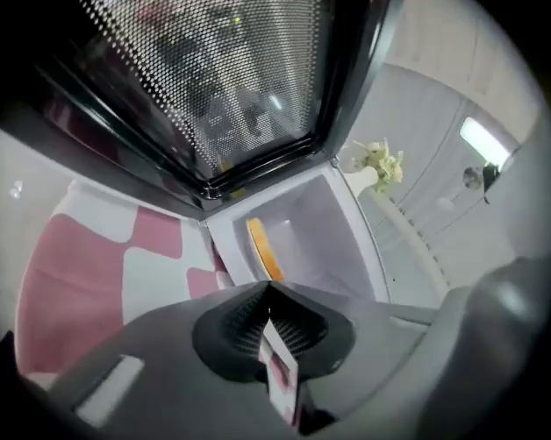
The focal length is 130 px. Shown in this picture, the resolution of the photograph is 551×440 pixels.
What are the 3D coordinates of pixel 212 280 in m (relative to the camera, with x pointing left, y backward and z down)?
(0.089, -0.169, 0.088)

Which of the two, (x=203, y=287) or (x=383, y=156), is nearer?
(x=203, y=287)

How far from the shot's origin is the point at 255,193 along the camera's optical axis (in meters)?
0.18

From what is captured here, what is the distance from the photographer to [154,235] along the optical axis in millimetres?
104

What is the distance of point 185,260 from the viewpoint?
13.4cm

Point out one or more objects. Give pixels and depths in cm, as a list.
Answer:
- food (261,251): 21.8 cm

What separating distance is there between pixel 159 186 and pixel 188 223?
0.10 meters

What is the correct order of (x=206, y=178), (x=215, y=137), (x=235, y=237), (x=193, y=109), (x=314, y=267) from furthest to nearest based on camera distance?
(x=314, y=267)
(x=235, y=237)
(x=206, y=178)
(x=215, y=137)
(x=193, y=109)

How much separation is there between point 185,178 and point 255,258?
0.516 ft

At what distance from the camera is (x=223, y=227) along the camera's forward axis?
0.638 ft

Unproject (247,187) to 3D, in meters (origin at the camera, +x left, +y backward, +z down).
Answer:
(0.034, -0.159, -0.041)

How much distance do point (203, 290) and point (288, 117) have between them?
0.693 ft

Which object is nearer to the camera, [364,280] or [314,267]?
[364,280]

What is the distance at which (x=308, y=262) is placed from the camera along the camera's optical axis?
45.7 cm

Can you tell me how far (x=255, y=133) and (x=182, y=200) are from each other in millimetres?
97

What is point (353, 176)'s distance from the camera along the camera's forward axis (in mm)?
326

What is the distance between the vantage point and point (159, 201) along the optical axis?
0.10 metres

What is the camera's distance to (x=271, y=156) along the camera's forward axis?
0.479ft
